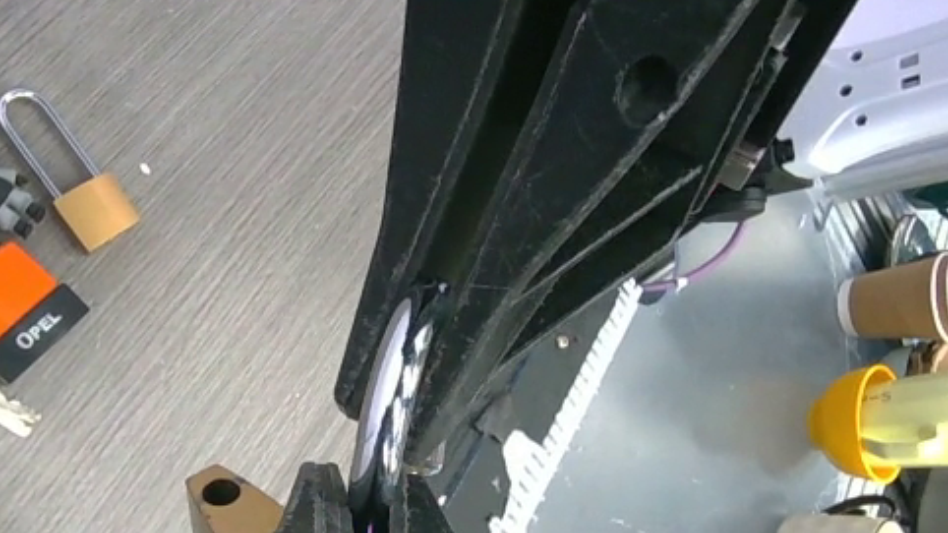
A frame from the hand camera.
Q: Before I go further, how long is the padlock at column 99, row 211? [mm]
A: roughly 74 mm
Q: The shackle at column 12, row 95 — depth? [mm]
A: roughly 328 mm
